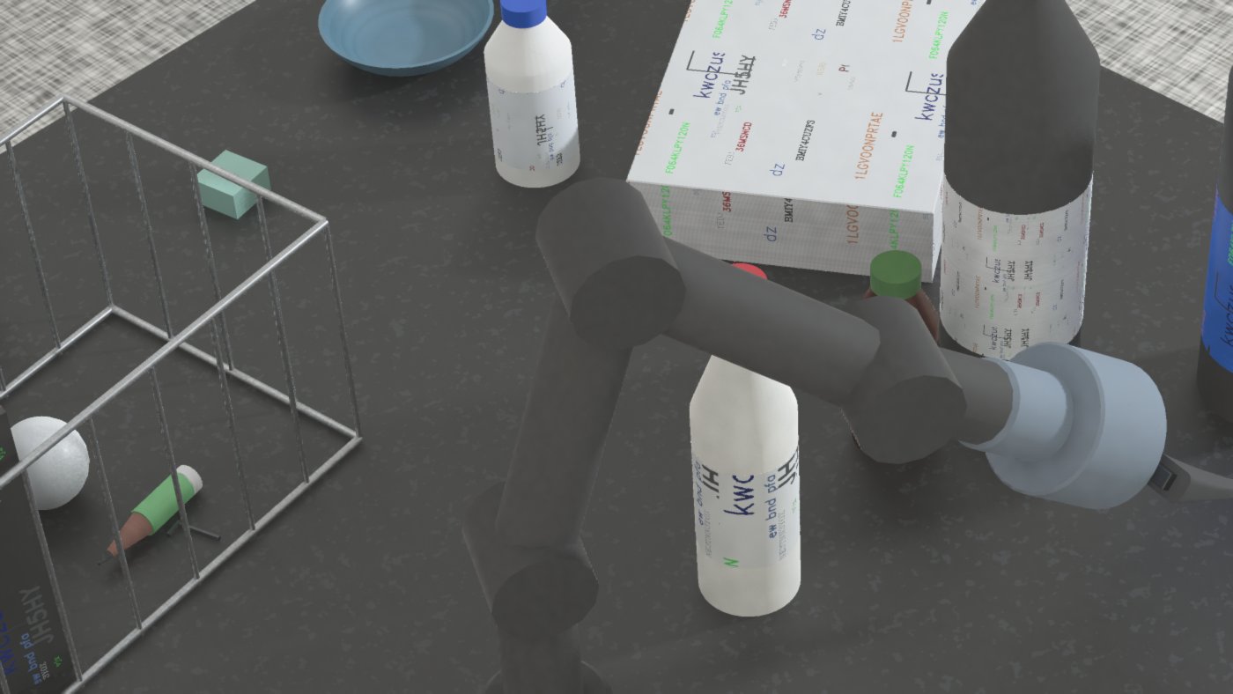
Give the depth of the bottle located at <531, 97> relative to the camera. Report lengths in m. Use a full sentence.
The distance between the lens and the bottle located at <531, 97> is 1.94 m.

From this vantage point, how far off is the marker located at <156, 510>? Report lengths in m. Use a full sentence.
Looking through the camera, the marker located at <156, 510> is about 1.76 m away.

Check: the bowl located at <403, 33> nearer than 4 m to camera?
Yes.

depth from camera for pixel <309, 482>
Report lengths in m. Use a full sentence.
The photo places pixel <309, 482> at a depth of 1.79 m.

